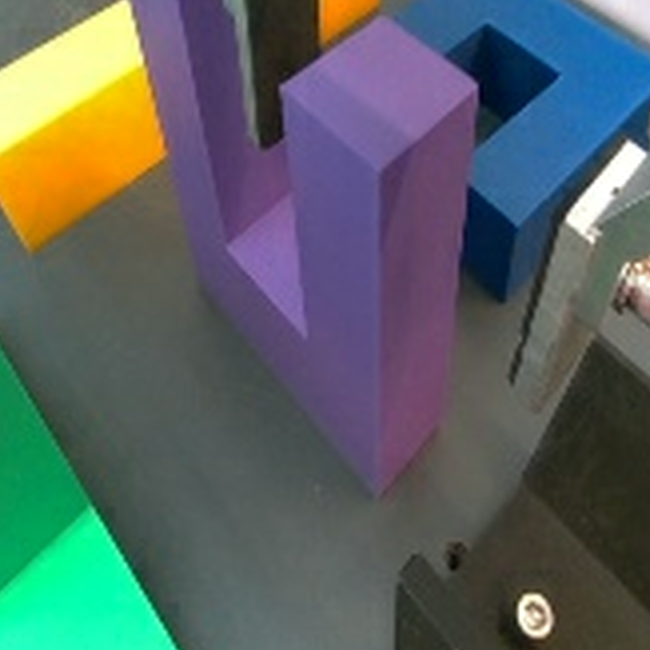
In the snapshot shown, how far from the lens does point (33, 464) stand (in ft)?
0.435

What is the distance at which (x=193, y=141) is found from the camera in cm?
18.7

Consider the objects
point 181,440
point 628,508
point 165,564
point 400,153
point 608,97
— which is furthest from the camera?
point 608,97

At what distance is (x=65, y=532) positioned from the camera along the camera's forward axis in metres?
0.147

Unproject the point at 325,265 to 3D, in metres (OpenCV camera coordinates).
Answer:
(0.000, -0.011, 0.153)

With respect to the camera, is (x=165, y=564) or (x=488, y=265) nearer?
(x=165, y=564)

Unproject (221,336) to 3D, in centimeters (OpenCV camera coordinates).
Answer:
(-3.8, 0.3, 23.1)

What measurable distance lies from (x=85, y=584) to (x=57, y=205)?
0.494 feet

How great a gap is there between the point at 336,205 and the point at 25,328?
0.156m

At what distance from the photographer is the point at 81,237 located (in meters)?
0.261

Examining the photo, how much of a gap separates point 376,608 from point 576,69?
0.177m

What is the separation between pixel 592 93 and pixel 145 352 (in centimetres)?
18.5

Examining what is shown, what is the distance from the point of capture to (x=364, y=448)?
0.606 ft

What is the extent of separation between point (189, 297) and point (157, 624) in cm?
12.1

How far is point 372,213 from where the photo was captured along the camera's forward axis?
0.127 meters

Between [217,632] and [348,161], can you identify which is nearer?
[348,161]

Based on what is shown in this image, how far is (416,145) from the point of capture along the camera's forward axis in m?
0.124

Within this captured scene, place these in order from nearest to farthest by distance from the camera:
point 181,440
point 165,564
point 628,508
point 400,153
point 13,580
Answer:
point 400,153
point 13,580
point 628,508
point 165,564
point 181,440

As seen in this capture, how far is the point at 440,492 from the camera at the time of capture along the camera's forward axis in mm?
195

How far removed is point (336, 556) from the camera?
187 millimetres

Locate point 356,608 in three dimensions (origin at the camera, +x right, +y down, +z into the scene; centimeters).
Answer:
(0.9, 6.2, 17.9)

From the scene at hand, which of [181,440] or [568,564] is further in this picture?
[181,440]

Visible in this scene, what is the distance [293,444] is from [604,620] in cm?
10.2
